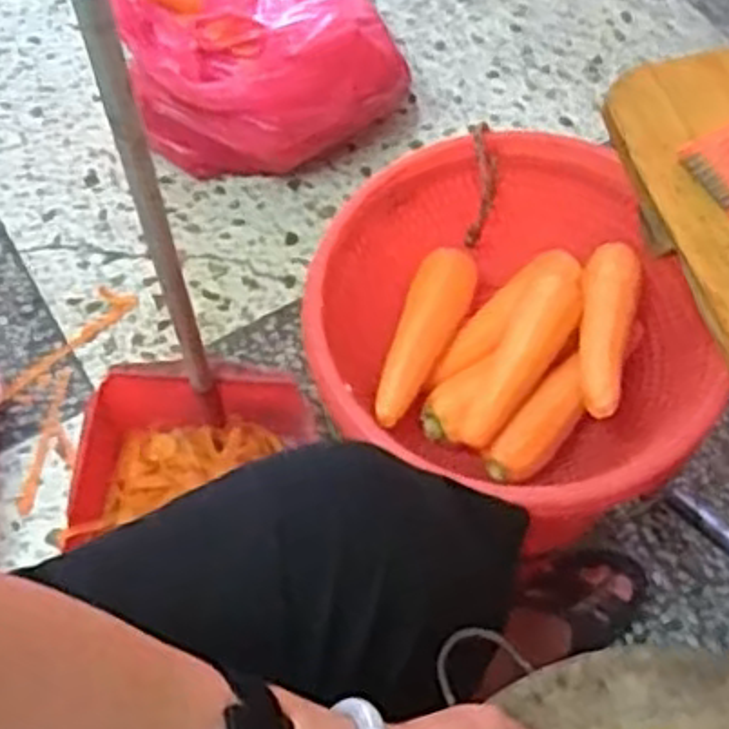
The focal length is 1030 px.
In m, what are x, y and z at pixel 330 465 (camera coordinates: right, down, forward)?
(-0.020, 0.060, 0.616)

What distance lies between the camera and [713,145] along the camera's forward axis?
2.122ft

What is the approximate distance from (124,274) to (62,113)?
0.954ft

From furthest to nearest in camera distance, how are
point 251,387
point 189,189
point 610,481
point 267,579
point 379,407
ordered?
point 189,189 → point 251,387 → point 379,407 → point 610,481 → point 267,579

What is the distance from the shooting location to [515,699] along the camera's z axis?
1.840ft

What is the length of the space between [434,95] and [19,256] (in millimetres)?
606

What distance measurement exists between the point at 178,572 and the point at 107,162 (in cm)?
94.0

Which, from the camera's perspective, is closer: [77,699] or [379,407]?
[77,699]

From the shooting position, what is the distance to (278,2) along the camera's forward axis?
1.30 meters

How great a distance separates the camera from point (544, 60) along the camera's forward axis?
1.50 metres

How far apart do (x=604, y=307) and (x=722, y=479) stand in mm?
409

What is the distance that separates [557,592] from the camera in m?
1.06

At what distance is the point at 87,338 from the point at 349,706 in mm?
874

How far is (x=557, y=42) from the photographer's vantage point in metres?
1.51

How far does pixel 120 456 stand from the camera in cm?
114.9

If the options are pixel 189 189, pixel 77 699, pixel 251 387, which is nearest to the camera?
pixel 77 699

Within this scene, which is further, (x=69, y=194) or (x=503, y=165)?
(x=69, y=194)

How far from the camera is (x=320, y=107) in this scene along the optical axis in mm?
1272

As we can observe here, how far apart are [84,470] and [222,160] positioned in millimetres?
450

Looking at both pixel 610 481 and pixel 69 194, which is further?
pixel 69 194

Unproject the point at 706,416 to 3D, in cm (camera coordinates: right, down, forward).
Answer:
(26.8, 4.0, 80.5)

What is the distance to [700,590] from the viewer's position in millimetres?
1131

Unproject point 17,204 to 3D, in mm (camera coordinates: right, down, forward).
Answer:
(-459, -213, 1373)
